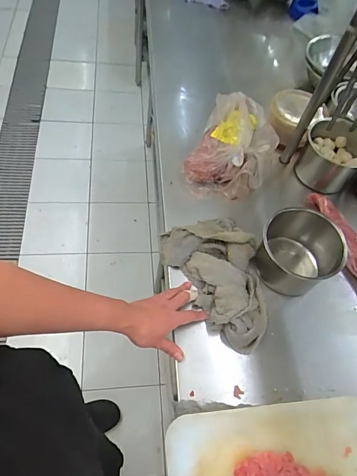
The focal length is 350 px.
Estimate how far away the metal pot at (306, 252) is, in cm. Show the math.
Edge pixels: (254, 256), (347, 256)
Real size ~ 18.7 cm
Size in the image = 347 - 254 = 93 px
Depth = focal length * real size / size in the image = 350 * 18.7 / 93 = 70.4 cm
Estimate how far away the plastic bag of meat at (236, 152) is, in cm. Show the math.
Edge pixels: (246, 95), (199, 190)
Real size ~ 26.9 cm
Size in the image = sqrt((246 - 199)**2 + (190 - 95)**2) = 106 px
Depth = focal length * real size / size in the image = 350 * 26.9 / 106 = 88.8 cm
